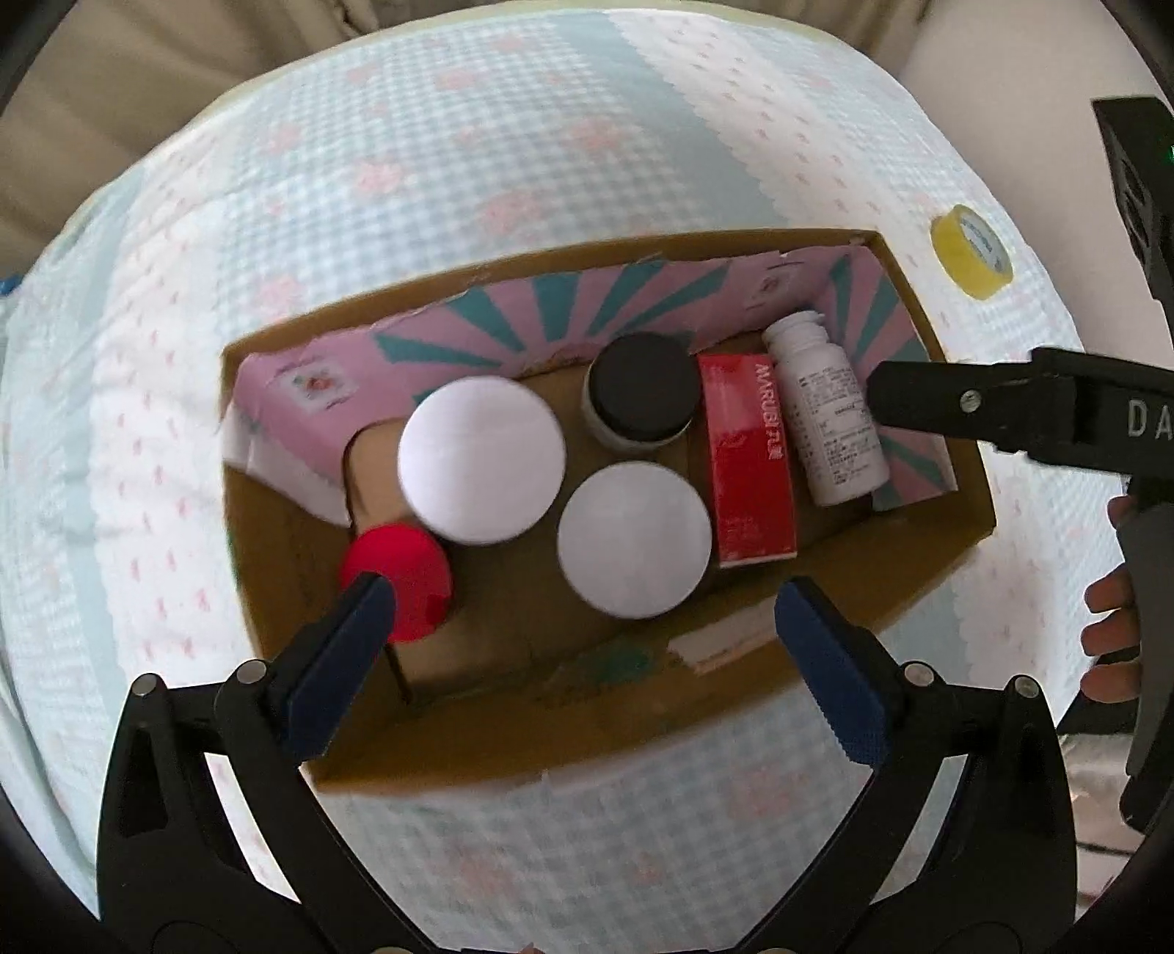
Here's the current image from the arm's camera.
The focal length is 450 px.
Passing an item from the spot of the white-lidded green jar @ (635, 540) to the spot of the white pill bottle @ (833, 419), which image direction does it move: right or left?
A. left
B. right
B
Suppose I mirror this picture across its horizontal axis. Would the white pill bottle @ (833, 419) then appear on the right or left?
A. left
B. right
B
